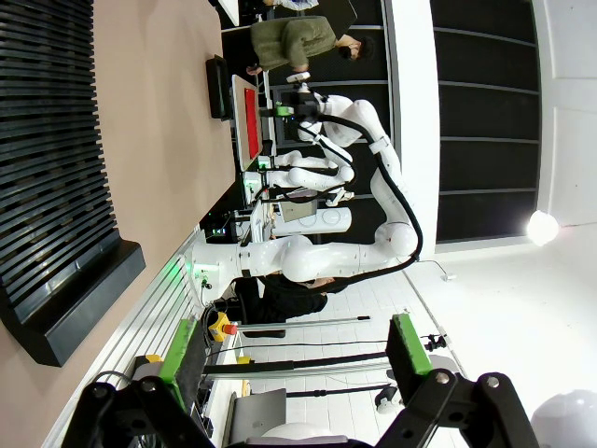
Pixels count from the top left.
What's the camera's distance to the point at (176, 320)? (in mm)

~857 millimetres

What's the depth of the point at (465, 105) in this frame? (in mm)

~4681 millimetres

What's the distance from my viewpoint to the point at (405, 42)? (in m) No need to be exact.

~4.13 metres

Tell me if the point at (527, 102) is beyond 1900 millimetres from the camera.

Yes

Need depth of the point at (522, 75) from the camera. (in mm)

~4409 millimetres

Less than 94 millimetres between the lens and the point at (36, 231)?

No

